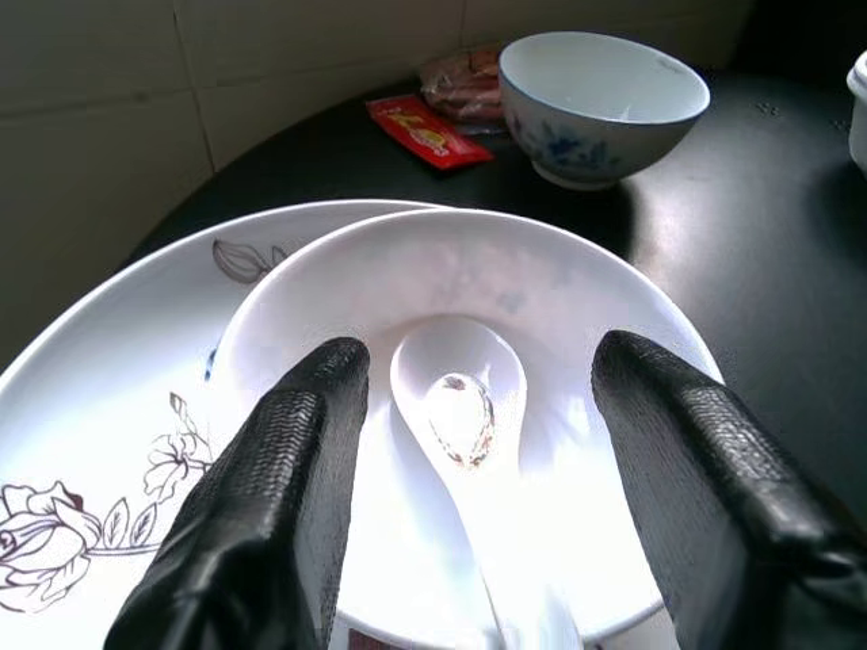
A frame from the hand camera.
From the spoon at (458,382) to the plain white dish at (106,446) it is 109 millimeters.
The width across the white bowl at (598,104) works out to 99 millimeters.
The camera is separated from the spoon at (458,382) by 184 millimeters.
The depth of the plain white dish at (106,446) is 163 millimeters.
